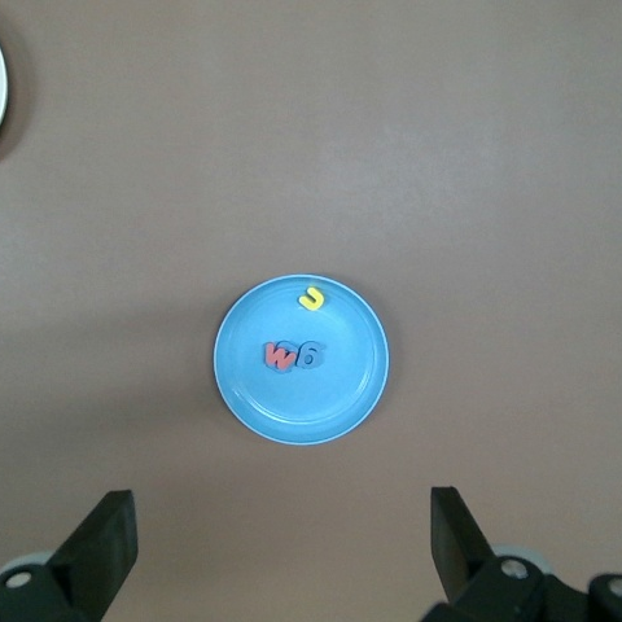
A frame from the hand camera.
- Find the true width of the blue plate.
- 19.7 centimeters
